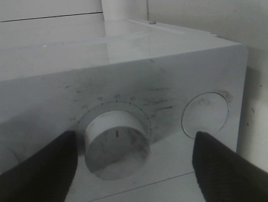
<question>Q: in the tool frame, how should the end effector translate to align with the round flat button at (205, 115)? Measure in centimeters. No need to be exact.</question>
<answer>Right: 5 cm, up: 1 cm.</answer>
